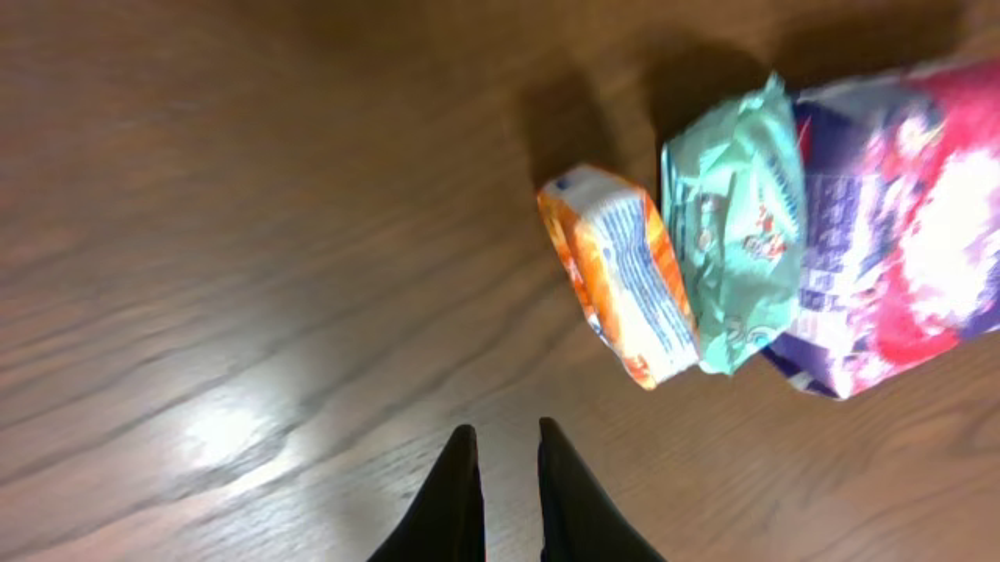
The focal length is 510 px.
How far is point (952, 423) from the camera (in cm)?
36.3
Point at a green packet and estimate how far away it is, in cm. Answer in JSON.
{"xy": [735, 177], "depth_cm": 18.4}
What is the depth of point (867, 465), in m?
0.341
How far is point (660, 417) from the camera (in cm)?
26.1
